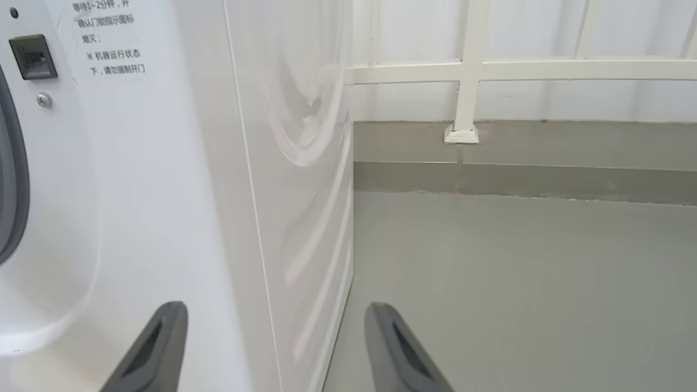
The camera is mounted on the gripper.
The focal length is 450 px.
(1) How far is point [24, 137] from where the picture was taken? Tell me briefly.
Solution: Its depth is about 9.2in.
(2) Is the washing machine at [189, 189] nearer than 20in to the camera or not? Yes or no?
Solution: yes
(3) Estimate depth: point [569, 364]. Tell me briefly.
Solution: Point [569, 364] sits about 22.9in away.
(4) What is the depth value of point [345, 306]? Tell me briefly.
Solution: Roughly 26.0in from the viewpoint.
(5) From the camera, how far is point [107, 116]? Tell me briefly.
Solution: Depth: 7.7in.
